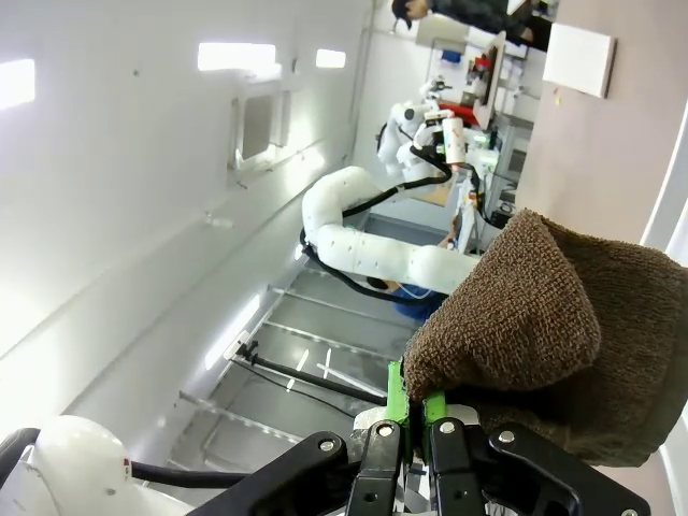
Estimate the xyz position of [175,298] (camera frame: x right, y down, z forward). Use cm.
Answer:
(-110.1, 19.4, 251.2)

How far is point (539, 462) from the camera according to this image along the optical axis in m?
0.08

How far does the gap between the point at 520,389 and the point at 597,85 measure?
58.2cm

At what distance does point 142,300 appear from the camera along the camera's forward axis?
7.063ft

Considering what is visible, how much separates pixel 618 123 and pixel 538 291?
1.648 feet

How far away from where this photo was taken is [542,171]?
77.7cm

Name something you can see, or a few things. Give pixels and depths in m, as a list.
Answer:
- cloth [538,324]: 0.102 m

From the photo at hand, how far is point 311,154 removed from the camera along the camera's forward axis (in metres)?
4.21

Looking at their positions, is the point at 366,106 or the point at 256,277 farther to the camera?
the point at 366,106

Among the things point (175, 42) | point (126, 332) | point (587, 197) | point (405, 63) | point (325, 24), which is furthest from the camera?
point (405, 63)

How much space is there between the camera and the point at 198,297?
2.79 metres

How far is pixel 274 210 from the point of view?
3.74 m

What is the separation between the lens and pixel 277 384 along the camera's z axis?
3379 mm

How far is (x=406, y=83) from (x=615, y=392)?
585.9 centimetres

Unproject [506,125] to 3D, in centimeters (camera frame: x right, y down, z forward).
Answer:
(101.4, -86.6, 209.6)

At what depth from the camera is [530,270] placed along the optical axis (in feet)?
0.35

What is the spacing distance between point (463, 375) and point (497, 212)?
2.33 metres

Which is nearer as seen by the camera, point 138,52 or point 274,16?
point 138,52
